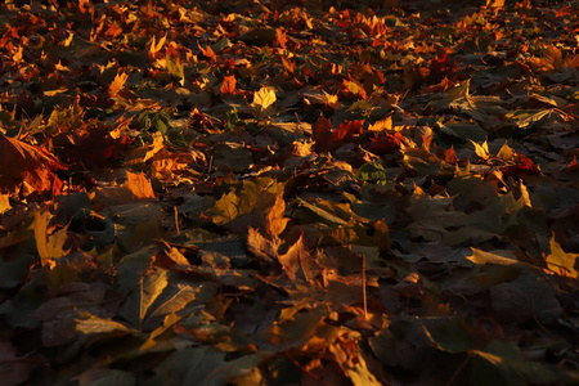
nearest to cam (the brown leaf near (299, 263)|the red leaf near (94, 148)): the brown leaf
